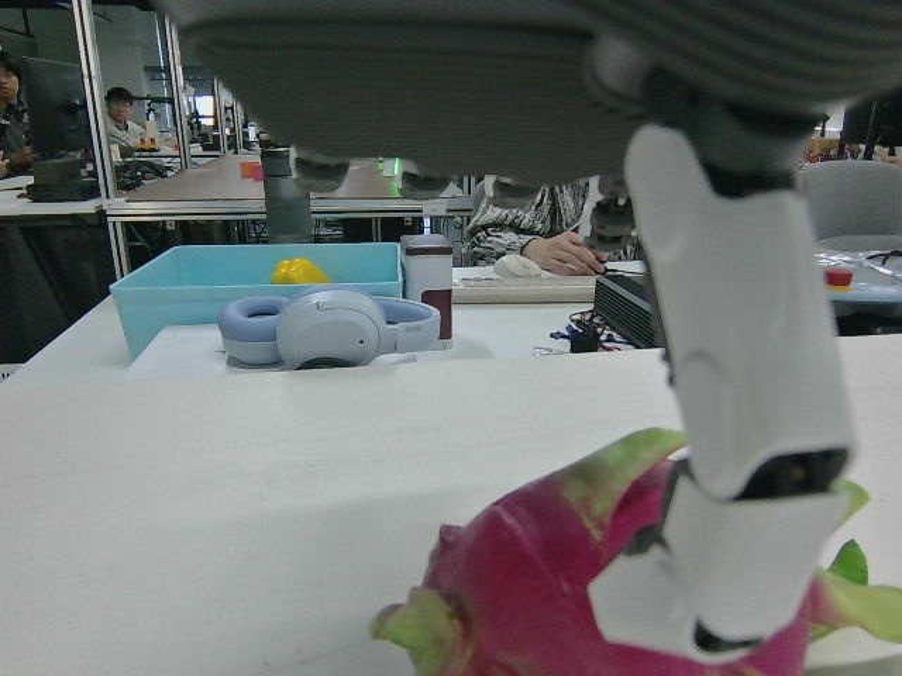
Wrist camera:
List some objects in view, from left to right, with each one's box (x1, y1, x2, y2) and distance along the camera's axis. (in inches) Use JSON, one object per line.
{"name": "light blue plastic bin", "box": [110, 242, 402, 359], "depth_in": 35.8}
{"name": "blue headphones", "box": [218, 284, 440, 369], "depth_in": 21.2}
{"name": "yellow fruit", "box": [271, 256, 331, 284], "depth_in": 32.8}
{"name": "white keyboard", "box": [452, 276, 596, 303], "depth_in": 40.0}
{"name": "red emergency stop button", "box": [824, 268, 853, 287], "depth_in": 28.6}

